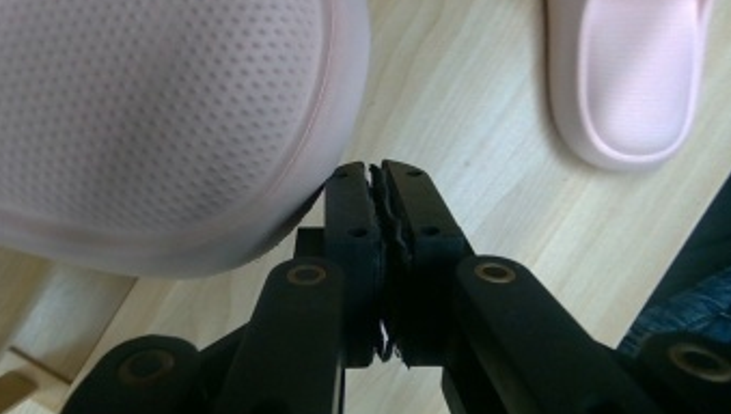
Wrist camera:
In camera coordinates, the spot at 598,85 has a depth of 29.0 centimeters.
For the spot at 514,180 versus the spot at 333,227, closer to the camera is the spot at 333,227.
The real-world distance between the spot at 481,240 and the spot at 514,180 is approximately 4.5 centimeters.
